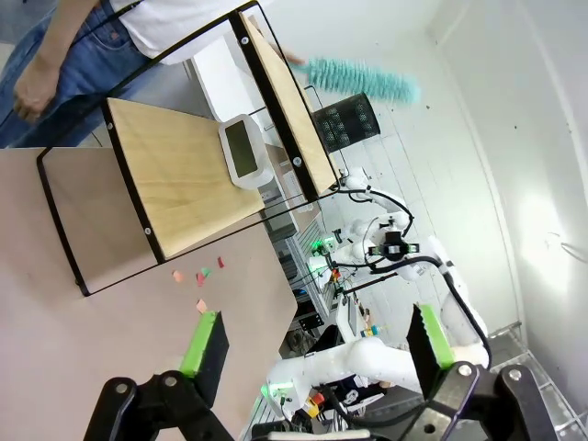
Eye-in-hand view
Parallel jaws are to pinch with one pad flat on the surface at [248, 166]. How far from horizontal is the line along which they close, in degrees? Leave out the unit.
6

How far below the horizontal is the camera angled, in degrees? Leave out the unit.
14

